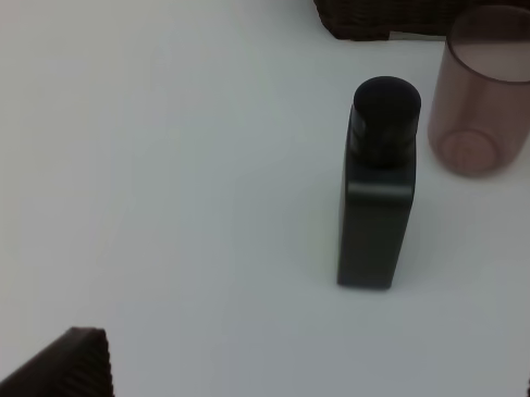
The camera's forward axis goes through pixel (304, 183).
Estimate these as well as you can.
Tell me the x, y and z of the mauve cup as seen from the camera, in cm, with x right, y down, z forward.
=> 12.2, -7.7, 40.0
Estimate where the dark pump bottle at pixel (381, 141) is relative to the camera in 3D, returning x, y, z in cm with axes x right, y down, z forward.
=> 3.6, -1.9, 30.1
